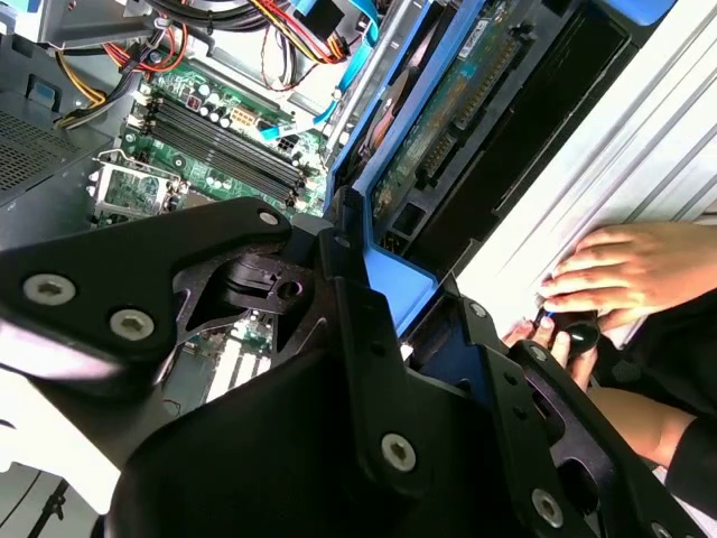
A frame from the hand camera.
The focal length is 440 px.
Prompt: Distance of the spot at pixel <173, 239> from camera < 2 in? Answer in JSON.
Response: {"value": false}

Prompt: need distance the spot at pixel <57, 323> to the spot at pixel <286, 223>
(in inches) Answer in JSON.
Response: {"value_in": 2.4}

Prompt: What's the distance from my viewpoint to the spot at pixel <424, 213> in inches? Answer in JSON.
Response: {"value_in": 5.3}

